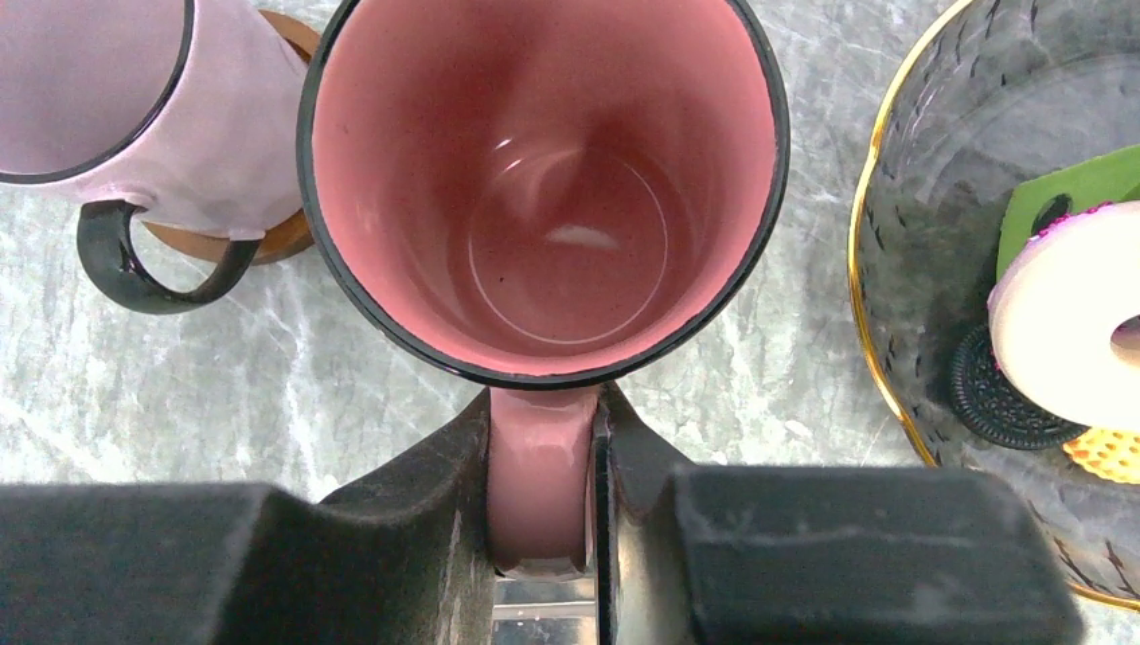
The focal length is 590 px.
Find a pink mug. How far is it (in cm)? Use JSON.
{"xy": [543, 147], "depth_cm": 16.2}
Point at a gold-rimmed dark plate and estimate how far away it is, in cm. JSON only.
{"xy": [1011, 101], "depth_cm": 22.3}
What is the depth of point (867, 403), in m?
0.22
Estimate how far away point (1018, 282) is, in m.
0.17
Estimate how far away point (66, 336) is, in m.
0.26
